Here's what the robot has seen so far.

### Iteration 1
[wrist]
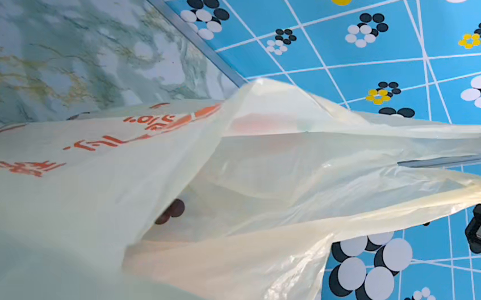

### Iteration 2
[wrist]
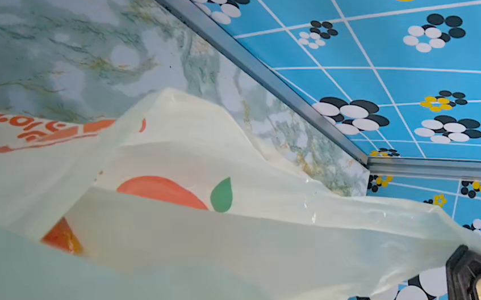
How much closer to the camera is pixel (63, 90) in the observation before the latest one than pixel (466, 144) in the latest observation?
0.138 m.
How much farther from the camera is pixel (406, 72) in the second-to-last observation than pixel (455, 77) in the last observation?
0.202 m.
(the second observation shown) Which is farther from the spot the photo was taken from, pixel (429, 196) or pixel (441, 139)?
Pixel (429, 196).
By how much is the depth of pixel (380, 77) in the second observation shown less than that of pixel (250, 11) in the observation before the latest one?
0.114 m.
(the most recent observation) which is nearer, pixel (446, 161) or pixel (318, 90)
Pixel (318, 90).
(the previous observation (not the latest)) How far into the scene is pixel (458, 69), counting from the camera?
0.640 m.
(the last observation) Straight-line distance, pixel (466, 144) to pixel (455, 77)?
0.243 m.
